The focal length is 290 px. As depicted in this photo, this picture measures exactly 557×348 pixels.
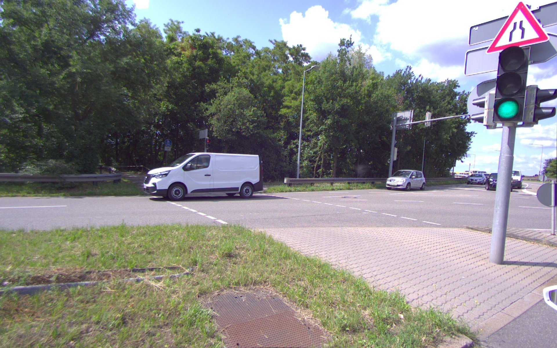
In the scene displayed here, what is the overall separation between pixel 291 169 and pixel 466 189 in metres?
13.6

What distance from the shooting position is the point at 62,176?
480 inches

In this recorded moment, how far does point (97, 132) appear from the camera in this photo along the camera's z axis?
46.9ft

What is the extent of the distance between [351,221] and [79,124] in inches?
539

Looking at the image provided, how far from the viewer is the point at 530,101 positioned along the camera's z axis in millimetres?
4496

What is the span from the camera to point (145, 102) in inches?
692

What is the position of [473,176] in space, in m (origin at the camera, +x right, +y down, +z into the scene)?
(25.79, -0.01, 38.17)

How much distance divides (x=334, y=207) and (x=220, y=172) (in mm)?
5119

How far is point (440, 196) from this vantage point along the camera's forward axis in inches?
628

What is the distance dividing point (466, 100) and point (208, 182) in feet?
30.5

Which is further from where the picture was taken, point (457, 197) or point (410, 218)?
point (457, 197)

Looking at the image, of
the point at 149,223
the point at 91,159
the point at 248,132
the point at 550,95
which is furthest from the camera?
the point at 248,132

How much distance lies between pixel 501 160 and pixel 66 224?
759 cm

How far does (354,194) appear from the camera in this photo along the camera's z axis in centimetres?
1562

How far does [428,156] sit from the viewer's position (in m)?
43.9

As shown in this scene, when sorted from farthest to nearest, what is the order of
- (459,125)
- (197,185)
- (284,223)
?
(459,125)
(197,185)
(284,223)

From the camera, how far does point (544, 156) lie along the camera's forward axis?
68.0 m

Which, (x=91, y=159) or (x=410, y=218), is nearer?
(x=410, y=218)

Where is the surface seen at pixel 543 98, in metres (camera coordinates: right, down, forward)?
(4.16, -1.19, 4.52)

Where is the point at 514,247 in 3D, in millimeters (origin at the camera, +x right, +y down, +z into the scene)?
(4711, 1381, 5752)

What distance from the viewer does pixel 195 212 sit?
7952mm

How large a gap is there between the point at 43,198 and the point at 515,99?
13.2 metres

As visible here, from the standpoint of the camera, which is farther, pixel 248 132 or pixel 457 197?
pixel 248 132
